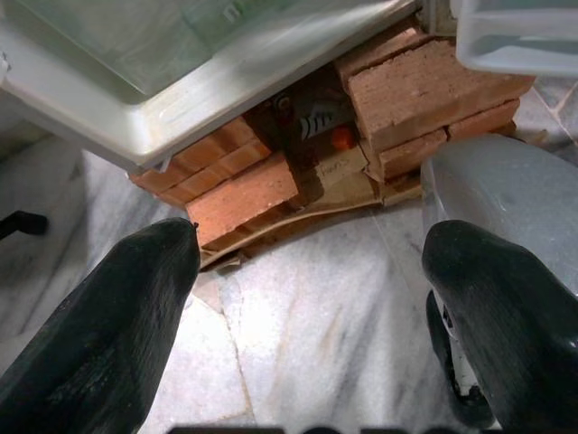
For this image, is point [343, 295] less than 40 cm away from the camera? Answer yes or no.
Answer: No
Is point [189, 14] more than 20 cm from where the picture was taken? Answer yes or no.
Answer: Yes
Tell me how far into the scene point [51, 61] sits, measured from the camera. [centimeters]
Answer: 40.7
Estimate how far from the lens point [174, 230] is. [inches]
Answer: 3.4
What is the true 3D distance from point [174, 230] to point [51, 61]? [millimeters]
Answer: 441
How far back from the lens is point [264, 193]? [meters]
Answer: 0.622
